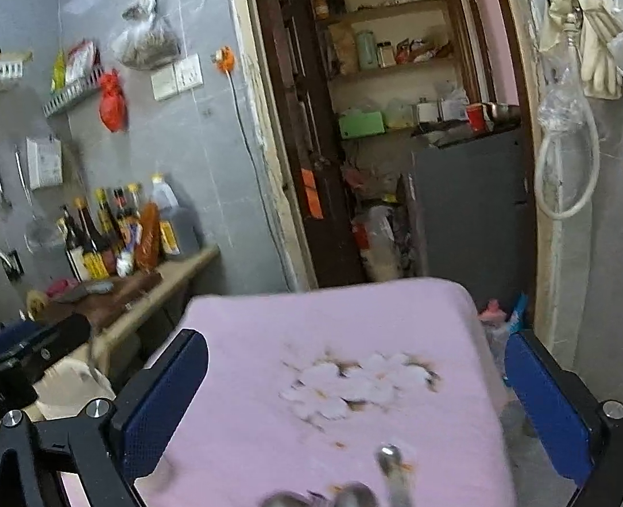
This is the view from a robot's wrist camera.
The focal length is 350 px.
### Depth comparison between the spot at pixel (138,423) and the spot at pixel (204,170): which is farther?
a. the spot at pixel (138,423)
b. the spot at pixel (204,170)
b

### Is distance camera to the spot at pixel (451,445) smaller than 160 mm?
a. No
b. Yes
a

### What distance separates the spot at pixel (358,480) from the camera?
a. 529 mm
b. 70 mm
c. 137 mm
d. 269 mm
d

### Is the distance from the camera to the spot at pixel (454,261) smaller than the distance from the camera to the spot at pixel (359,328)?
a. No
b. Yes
a

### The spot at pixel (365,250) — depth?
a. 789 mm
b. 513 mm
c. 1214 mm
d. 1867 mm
d

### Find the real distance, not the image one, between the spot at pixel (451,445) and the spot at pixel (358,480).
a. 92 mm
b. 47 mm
a

